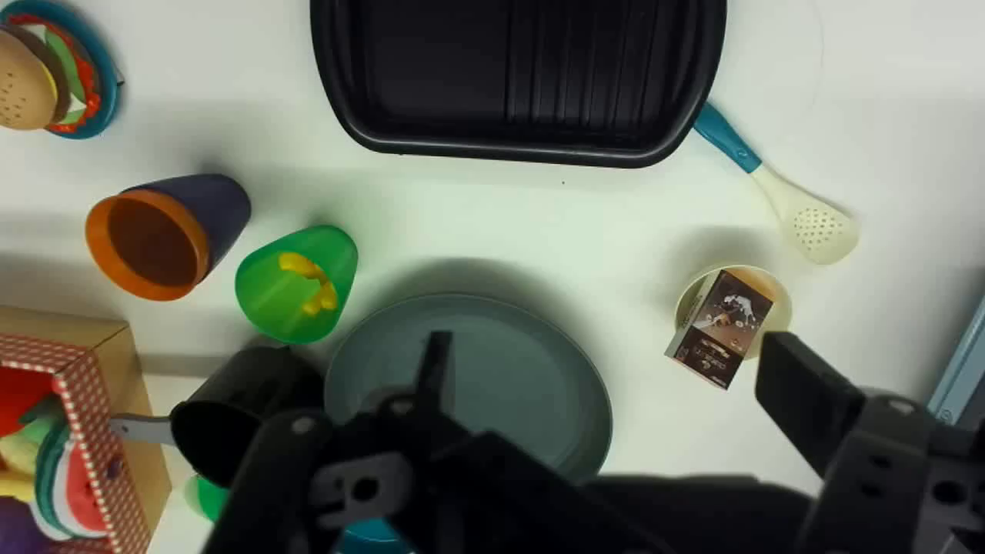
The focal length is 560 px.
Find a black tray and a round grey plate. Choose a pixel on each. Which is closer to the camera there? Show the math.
Black tray: at (559, 81), depth ≈ 38.2 cm
Round grey plate: at (528, 385), depth ≈ 49.9 cm
Depths: 38.2 < 49.9
Closer to the camera: black tray
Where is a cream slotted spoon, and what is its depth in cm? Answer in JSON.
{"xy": [819, 229], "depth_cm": 40.7}
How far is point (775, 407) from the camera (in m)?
0.150
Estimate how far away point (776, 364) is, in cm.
14.8
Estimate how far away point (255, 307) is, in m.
0.417
